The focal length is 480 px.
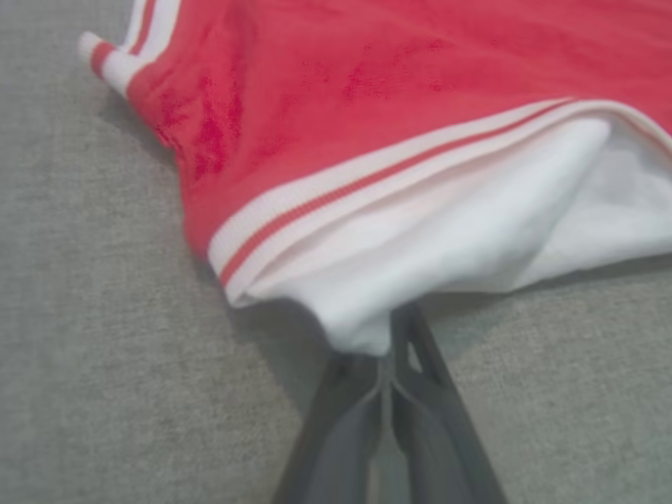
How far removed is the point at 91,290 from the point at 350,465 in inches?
2.80

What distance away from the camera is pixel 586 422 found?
10.1 cm

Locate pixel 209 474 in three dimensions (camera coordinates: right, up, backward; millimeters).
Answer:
(-24, -42, -91)

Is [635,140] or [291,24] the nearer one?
[635,140]

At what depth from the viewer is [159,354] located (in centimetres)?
10.1

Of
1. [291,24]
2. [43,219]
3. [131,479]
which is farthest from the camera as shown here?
[291,24]

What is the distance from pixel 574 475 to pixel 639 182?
68mm

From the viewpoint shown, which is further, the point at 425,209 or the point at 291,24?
the point at 291,24

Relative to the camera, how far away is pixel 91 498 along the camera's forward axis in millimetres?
88

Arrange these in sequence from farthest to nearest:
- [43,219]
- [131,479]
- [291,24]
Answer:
[291,24], [43,219], [131,479]

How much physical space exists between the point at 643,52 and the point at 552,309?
115mm

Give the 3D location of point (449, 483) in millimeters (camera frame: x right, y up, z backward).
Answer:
(15, -31, -61)

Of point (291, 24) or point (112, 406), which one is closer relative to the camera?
point (112, 406)

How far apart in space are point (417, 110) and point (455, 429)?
0.09 metres

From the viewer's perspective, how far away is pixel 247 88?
0.417 feet

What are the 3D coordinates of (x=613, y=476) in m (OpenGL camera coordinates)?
(0.061, -0.049, -0.096)

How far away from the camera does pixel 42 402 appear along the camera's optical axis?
95 mm

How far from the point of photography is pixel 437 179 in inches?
3.79

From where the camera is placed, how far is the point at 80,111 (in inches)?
5.22

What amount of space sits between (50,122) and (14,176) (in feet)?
0.06

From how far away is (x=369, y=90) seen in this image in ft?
0.43

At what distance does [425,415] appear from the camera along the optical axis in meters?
0.07
